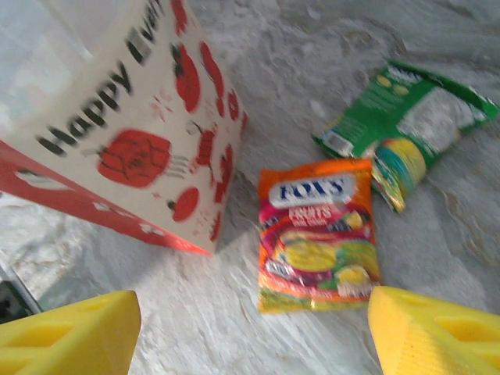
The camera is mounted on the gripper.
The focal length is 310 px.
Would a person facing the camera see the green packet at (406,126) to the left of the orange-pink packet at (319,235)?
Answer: yes
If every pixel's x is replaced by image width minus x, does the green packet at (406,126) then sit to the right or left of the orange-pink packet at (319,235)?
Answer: left
